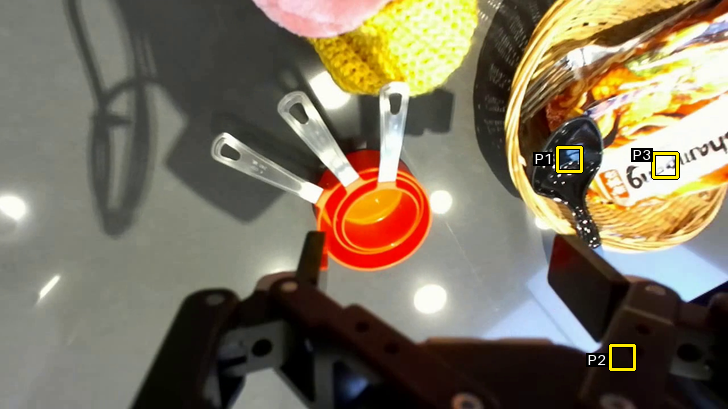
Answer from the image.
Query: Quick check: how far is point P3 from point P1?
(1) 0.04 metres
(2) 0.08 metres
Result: 2
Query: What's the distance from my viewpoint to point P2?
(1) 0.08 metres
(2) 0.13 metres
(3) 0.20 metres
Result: 1
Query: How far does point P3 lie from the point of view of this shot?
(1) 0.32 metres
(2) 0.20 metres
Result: 1
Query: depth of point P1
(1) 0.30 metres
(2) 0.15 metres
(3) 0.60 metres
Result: 1
